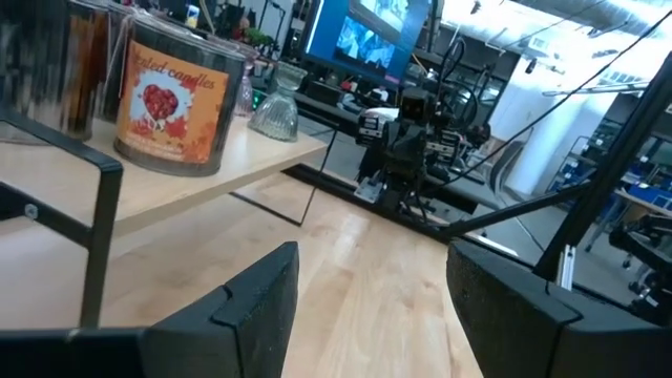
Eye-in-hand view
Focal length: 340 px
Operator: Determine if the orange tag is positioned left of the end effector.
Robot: Yes.
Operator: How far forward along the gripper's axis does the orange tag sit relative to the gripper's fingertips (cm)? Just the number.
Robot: 12.9
